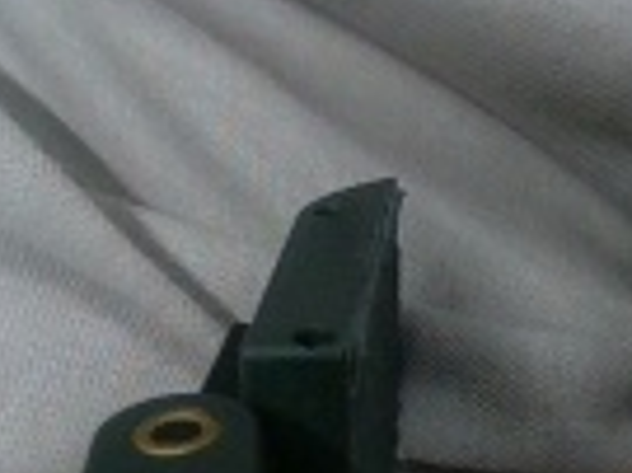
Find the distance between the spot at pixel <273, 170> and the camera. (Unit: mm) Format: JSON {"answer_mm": 108}
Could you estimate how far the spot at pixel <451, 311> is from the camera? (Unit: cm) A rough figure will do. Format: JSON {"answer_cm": 9}
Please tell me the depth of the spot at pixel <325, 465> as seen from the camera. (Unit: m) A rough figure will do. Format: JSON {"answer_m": 0.07}
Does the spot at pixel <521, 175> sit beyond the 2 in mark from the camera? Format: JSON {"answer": true}
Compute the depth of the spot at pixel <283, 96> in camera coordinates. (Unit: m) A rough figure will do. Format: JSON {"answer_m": 0.11}
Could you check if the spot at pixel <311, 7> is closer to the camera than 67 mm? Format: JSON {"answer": false}
